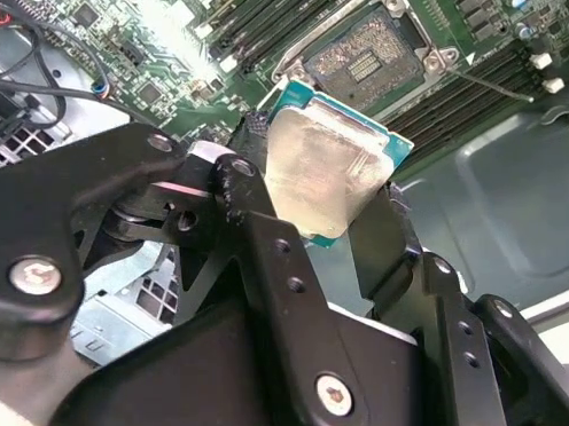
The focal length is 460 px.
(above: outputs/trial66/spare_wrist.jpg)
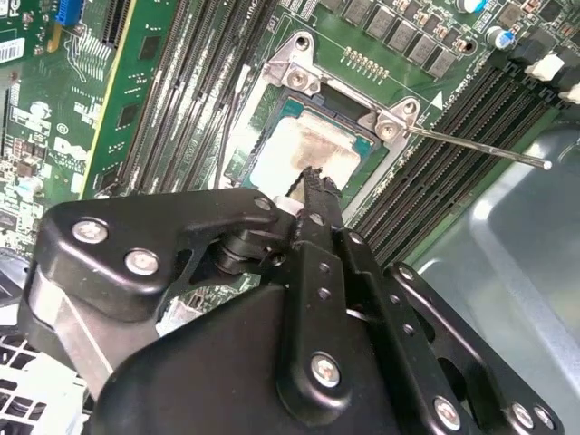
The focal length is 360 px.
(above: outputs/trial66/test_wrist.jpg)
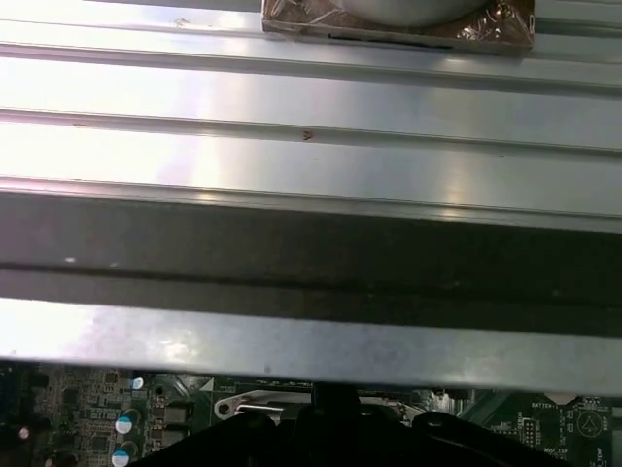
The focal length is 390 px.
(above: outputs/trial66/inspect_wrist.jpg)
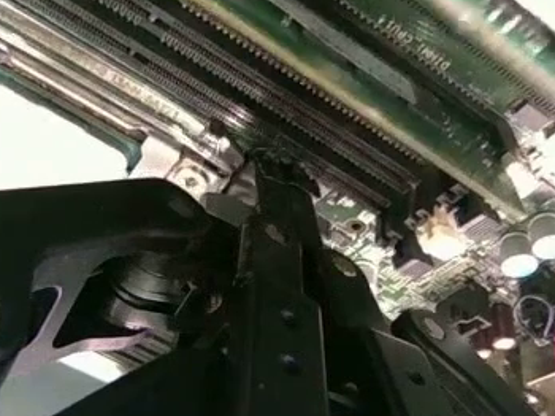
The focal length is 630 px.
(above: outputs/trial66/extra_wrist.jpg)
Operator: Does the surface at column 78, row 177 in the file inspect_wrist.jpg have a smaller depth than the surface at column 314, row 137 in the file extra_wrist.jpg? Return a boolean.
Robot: false
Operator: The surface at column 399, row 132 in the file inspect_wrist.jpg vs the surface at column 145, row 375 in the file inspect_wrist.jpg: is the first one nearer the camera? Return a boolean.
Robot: false
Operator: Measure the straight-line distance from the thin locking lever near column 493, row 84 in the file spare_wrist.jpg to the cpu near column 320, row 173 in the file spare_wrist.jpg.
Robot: 201 mm
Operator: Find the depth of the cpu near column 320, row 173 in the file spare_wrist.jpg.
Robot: 146 mm
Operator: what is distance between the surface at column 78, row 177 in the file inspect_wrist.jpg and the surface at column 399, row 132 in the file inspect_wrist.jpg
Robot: 187 mm
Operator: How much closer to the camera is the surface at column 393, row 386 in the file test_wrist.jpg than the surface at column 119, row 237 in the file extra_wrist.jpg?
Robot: 27 mm
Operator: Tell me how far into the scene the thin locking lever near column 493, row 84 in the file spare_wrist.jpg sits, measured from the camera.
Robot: 288 mm
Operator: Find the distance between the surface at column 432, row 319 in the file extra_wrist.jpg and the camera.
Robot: 123 mm
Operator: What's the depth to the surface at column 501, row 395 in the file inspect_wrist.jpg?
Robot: 188 mm
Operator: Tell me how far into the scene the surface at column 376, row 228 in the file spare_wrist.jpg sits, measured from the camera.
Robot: 143 mm
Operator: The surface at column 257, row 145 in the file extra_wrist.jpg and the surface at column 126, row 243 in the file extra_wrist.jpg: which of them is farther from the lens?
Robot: the surface at column 257, row 145 in the file extra_wrist.jpg
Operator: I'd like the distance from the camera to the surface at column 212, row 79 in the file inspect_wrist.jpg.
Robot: 227 mm
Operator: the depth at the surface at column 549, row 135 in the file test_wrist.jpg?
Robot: 167 mm
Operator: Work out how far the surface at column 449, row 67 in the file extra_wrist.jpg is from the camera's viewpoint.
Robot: 132 mm
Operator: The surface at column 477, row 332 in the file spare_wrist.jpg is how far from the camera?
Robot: 95 mm
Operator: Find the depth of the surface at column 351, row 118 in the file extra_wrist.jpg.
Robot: 146 mm
